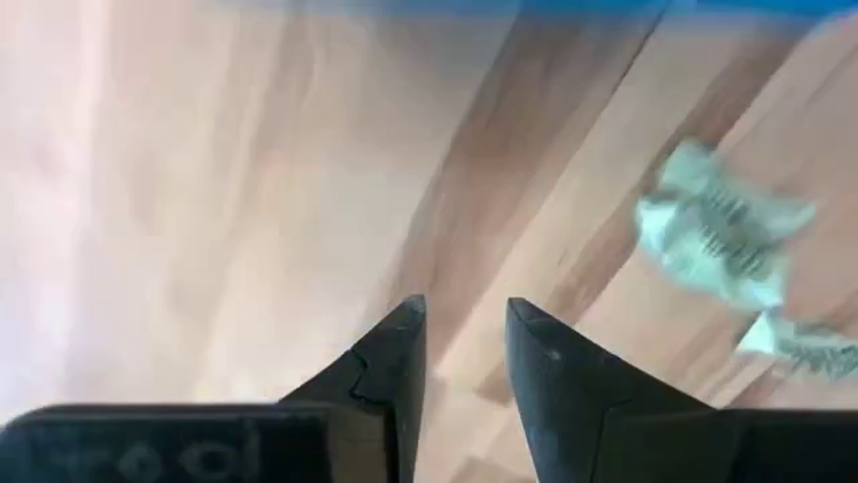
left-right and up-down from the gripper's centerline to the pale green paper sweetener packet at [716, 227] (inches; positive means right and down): +3.8, -0.2
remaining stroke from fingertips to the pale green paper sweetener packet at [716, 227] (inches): 2.3
